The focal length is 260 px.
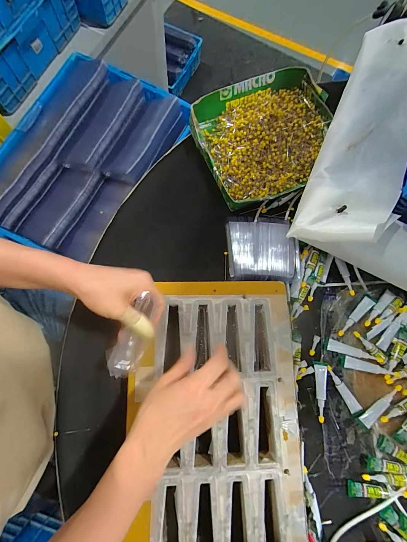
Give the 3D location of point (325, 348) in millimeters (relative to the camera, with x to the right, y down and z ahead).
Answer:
(194, 124, 413)

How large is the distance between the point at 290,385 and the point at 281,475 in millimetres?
110

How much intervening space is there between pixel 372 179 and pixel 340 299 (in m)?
0.191

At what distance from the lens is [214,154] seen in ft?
1.496

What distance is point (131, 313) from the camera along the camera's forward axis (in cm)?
29.2

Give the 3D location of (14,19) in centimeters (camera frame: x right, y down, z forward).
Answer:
(-40.3, -53.5, 55.1)

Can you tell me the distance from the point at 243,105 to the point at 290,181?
0.169 m

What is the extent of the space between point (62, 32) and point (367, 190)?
832mm

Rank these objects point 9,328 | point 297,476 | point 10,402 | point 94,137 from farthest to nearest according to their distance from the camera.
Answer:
point 94,137
point 297,476
point 9,328
point 10,402

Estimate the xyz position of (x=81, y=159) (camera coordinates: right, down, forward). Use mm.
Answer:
(-274, -250, 581)

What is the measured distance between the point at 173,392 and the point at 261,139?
0.427 meters

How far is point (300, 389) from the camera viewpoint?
0.394 metres

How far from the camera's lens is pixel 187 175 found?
1.504 ft

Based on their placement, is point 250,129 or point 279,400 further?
point 250,129

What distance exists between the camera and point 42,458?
0.944ft

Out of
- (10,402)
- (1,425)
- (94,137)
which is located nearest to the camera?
(1,425)

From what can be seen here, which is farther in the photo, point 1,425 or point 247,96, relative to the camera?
point 247,96

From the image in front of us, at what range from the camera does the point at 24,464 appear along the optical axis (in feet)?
0.810

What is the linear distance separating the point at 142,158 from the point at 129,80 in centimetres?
22.7

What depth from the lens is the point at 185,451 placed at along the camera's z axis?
0.329 meters

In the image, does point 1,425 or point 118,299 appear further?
point 118,299

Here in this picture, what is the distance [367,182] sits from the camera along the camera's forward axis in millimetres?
376

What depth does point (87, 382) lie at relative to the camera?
369mm
